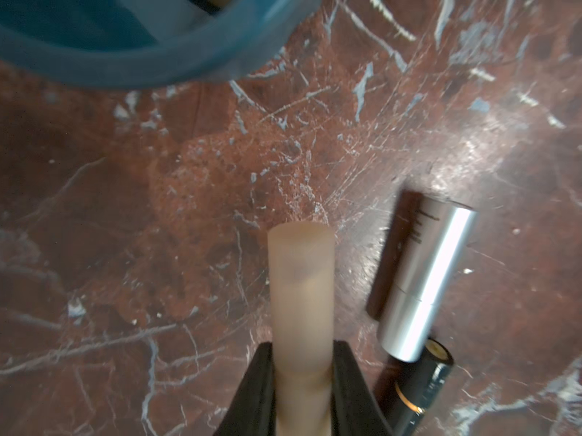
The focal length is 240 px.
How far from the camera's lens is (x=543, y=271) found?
0.124 meters

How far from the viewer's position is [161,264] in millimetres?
135

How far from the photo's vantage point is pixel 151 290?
0.459ft

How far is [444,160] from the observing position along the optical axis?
0.364ft

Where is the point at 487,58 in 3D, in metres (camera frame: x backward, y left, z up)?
(-0.098, -0.084, 0.063)

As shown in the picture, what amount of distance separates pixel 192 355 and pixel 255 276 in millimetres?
65

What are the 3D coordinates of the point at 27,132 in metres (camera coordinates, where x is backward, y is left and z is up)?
(-0.119, 0.120, 0.037)

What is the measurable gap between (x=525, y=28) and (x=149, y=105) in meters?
0.162

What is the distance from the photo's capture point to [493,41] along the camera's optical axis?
3.80 inches

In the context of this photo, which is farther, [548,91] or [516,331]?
[516,331]

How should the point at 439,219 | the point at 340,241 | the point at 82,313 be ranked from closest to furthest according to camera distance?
the point at 439,219, the point at 340,241, the point at 82,313

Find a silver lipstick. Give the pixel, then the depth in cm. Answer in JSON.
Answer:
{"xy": [424, 279], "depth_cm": 10.7}

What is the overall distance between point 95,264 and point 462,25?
20.4 cm

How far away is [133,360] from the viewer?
155 mm

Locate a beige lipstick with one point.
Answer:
[301,286]

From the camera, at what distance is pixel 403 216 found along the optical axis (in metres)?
0.120

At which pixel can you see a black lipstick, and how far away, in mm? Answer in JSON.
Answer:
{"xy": [424, 381], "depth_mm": 126}

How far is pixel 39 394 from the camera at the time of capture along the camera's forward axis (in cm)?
16.6

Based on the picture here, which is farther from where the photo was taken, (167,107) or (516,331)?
(516,331)

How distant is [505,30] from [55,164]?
0.207 meters
